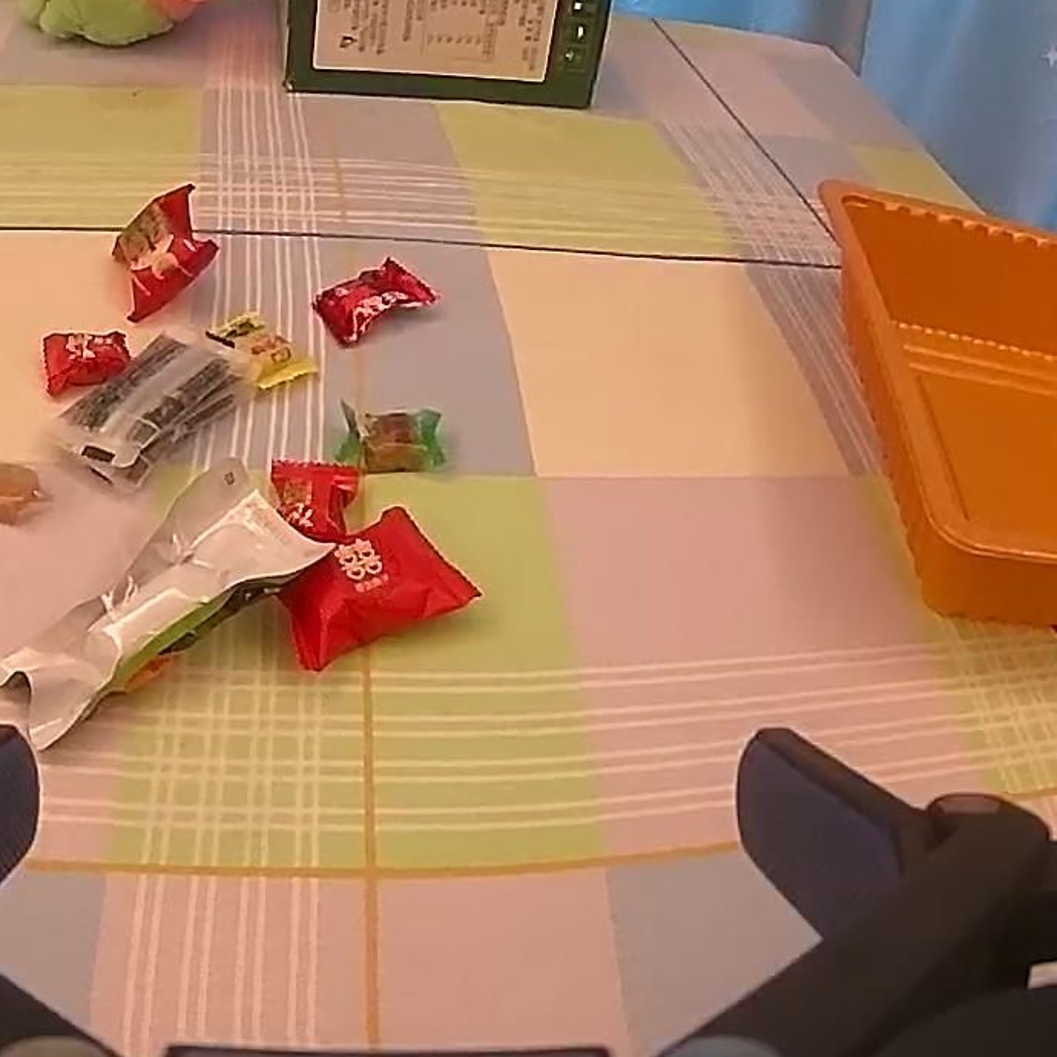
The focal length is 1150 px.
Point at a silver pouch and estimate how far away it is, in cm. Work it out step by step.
Position in the image: (161, 603)
Edge pixels: (9, 690), (273, 508)
Apparent size = √((273 - 9)² + (690 - 508)²) = 321 px
True size ≈ 10.6 cm
Depth = focal length · true size / apparent size = 1150 · 10.6 / 321 = 38.0 cm
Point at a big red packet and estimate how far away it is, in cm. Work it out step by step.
Position in the image: (372, 582)
Edge pixels: (348, 533), (392, 635)
Apparent size = √((392 - 348)² + (635 - 533)²) = 111 px
True size ≈ 3.7 cm
Depth = focal length · true size / apparent size = 1150 · 3.7 / 111 = 38.3 cm
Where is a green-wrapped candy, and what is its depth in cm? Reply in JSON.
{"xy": [391, 441], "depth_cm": 44.8}
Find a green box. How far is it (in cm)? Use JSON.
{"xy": [450, 3], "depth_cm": 67.7}
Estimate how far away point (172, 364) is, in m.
0.45
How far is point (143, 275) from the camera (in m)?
0.50
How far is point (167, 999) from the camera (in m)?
0.28
